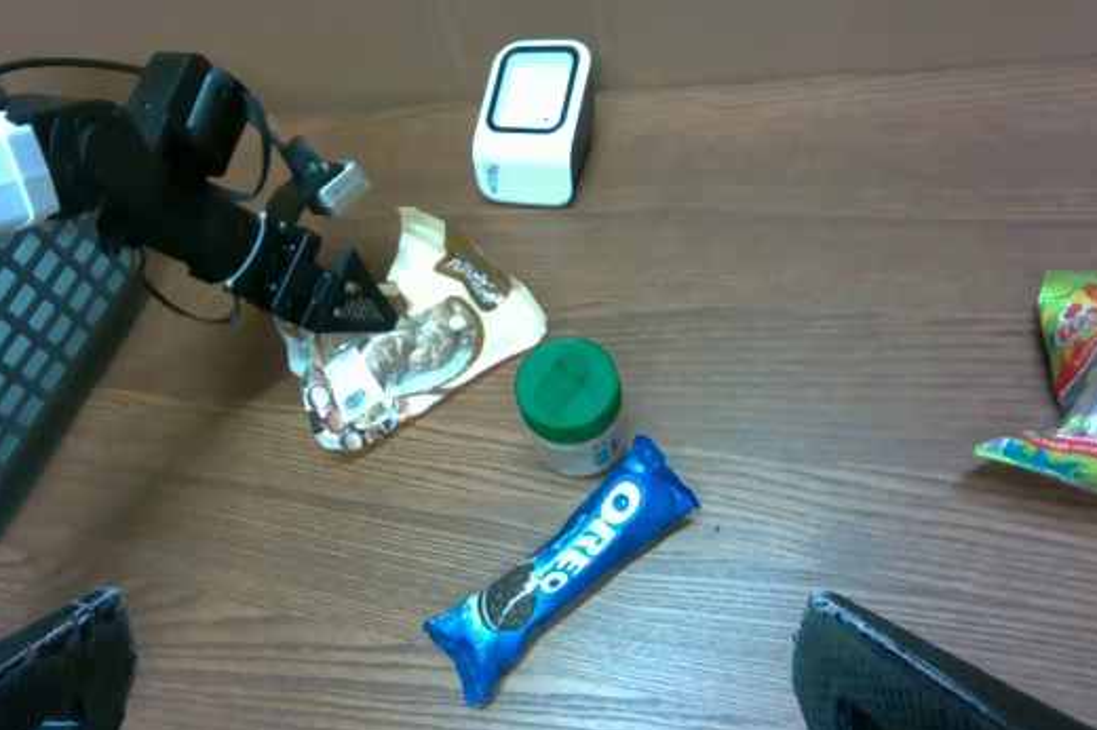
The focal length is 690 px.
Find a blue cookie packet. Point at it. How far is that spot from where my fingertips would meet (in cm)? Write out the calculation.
Where the fingertips would meet: at (458, 627), depth ≈ 9.5 cm
Blue cookie packet: at (642, 498), depth ≈ 42.6 cm
Forward = object depth - fingertip depth = 42.6 - 9.5 = 33.1 cm
Right of the fingertips ≈ 11.4 cm
Down from the fingertips ≈ 4.2 cm
Distance = √(forward² + right² + down²) = √(33.1² + 11.4² + 4.2²) = 35.3 cm
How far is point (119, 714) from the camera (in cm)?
9.1
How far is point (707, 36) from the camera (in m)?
0.606
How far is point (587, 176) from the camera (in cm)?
62.4
